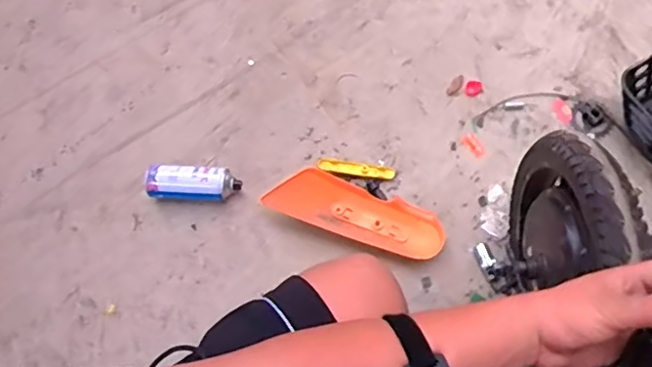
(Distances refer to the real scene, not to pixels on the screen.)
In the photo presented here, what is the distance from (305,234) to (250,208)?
0.413 ft

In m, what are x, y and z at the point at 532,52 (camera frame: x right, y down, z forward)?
(0.458, -0.291, 1.290)

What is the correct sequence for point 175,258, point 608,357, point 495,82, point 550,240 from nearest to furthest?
point 608,357 < point 550,240 < point 175,258 < point 495,82

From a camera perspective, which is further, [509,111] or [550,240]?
[509,111]

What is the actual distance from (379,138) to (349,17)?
31.5 cm

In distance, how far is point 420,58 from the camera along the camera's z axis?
1288 millimetres

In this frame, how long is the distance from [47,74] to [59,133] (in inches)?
5.57

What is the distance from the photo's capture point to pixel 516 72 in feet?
4.176

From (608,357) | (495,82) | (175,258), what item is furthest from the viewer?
(495,82)

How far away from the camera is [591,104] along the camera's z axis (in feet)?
4.008

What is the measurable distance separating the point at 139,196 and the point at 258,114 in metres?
0.300

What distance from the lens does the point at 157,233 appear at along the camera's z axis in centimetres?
116.2

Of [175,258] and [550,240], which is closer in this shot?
[550,240]

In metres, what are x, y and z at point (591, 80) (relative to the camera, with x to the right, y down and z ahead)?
(0.575, -0.222, 1.257)

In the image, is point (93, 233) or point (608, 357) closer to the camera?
point (608, 357)

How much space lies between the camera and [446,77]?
4.153 ft

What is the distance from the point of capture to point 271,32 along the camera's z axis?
1.326 metres

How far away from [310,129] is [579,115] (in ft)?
1.841

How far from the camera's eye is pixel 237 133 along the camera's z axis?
1.241 metres

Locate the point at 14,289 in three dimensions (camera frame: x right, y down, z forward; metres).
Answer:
(-0.605, 0.206, 1.130)

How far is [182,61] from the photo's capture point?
4.300 feet

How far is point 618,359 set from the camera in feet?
1.608

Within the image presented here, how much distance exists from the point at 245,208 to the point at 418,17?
0.593m
